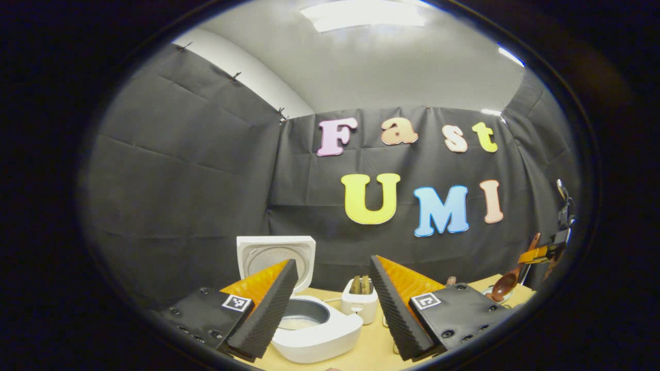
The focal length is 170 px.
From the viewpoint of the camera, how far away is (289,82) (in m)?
2.329

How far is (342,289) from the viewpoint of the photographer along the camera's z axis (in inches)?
32.88

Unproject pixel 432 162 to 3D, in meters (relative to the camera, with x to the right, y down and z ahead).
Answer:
(0.617, -0.177, 0.869)

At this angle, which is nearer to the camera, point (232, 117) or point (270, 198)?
point (232, 117)

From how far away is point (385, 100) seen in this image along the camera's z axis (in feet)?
7.712

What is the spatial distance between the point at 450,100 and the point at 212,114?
9.734 ft

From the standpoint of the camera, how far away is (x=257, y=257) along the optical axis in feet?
1.347

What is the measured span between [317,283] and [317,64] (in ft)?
9.788

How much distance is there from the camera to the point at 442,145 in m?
0.869

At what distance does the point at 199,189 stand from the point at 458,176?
1.454m

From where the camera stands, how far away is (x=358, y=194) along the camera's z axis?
95.5 centimetres

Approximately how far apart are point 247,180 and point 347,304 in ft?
3.186

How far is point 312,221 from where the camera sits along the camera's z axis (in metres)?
1.004

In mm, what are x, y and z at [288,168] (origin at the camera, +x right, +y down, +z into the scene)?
(-327, -158, 1196)

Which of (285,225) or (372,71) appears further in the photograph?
(372,71)

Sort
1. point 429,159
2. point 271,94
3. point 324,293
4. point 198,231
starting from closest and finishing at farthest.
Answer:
point 198,231 < point 324,293 < point 429,159 < point 271,94

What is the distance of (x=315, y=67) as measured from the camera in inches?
75.01

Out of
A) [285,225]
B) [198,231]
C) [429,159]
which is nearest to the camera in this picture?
[198,231]

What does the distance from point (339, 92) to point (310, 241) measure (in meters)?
2.877

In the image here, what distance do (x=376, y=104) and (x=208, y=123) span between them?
107.27 inches

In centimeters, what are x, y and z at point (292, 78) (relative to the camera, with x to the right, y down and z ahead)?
(-69.9, -216.6, 221.6)

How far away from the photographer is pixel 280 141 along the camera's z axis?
132.6 centimetres

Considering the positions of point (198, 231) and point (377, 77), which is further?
point (377, 77)
